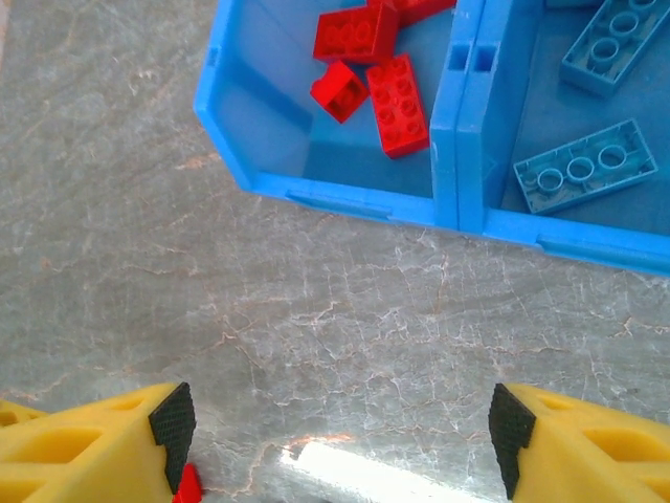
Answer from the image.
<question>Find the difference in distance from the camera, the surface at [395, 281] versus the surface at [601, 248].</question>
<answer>9.6 centimeters</answer>
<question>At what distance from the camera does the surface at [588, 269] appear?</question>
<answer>24.2 centimeters</answer>
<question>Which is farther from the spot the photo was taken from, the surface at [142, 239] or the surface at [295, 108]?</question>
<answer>The surface at [142, 239]</answer>
